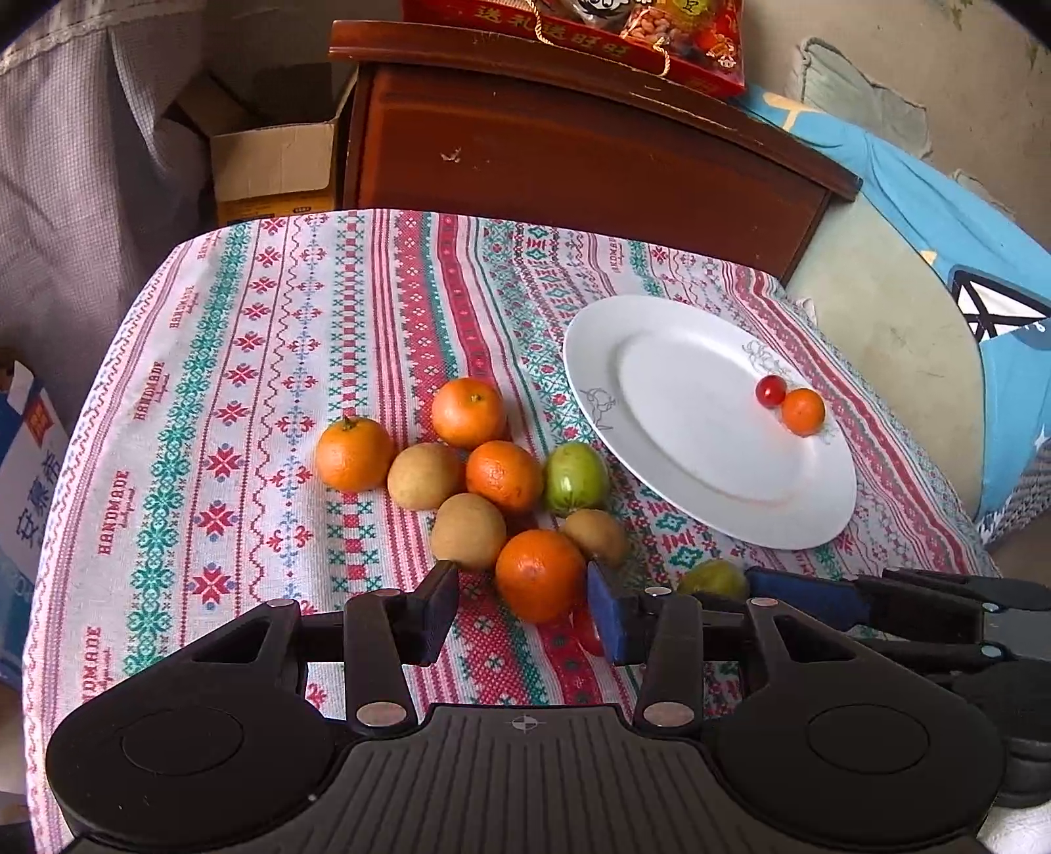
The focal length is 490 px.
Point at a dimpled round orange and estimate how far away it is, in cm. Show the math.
Pixel: (540, 575)
Edges: (536, 625), (543, 530)
Size in the image = sqrt((543 - 536)^2 + (625 - 530)^2) = 95 px
Real size ≈ 3.4 cm
Distance = focal length * real size / size in the image = 490 * 3.4 / 95 = 17.5 cm
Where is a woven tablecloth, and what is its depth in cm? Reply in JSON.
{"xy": [263, 395], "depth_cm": 21.0}
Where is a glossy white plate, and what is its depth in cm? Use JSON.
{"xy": [690, 487], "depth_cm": 22.4}
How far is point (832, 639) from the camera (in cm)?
7.3
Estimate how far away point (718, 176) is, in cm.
35.4
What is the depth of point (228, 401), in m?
0.202
